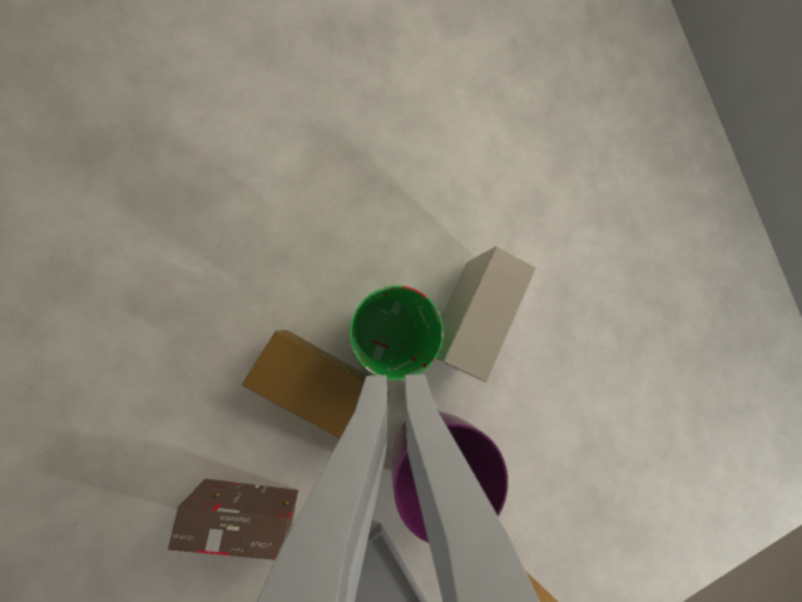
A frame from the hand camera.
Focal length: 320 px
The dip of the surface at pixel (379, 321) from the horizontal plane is 0°.
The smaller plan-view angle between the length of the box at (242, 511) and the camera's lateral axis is 11°.
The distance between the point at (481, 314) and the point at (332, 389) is 0.15 meters.
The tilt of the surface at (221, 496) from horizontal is 90°.
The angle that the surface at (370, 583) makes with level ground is 0°.
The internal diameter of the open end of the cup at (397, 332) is 0.07 meters.
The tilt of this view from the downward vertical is 9°.
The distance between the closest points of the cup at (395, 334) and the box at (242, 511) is 0.14 meters.
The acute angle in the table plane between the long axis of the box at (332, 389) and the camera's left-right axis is 30°.
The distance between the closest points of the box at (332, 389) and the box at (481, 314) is 0.05 meters.
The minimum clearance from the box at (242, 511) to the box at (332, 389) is 0.08 meters.
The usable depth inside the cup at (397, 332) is 0.10 meters.
